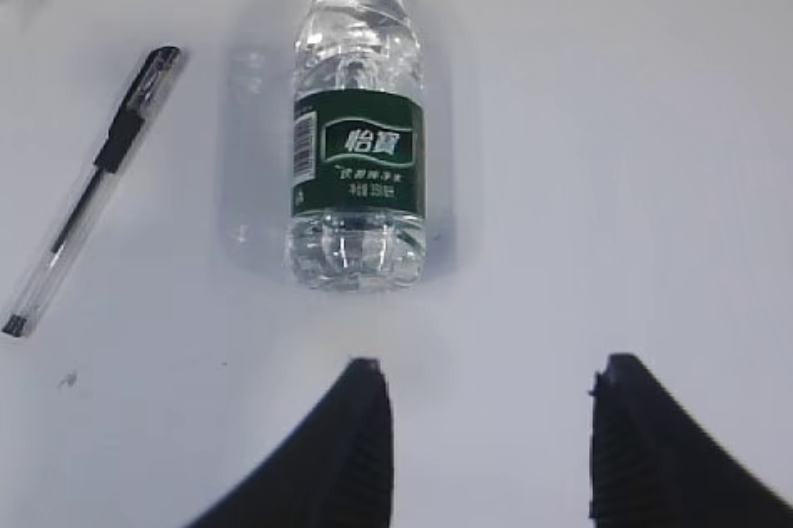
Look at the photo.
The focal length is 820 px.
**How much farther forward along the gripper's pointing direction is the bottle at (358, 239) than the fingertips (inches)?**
8.5

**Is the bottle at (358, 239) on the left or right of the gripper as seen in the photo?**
left

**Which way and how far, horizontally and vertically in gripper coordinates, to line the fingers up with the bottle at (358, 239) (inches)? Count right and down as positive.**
-2.1, 3.3

